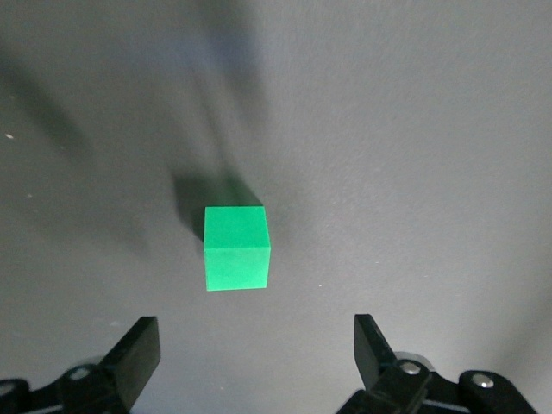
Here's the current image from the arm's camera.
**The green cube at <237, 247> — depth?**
The estimated depth of the green cube at <237, 247> from the camera is 17.4 cm.

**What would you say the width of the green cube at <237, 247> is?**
The width of the green cube at <237, 247> is 3.4 cm.

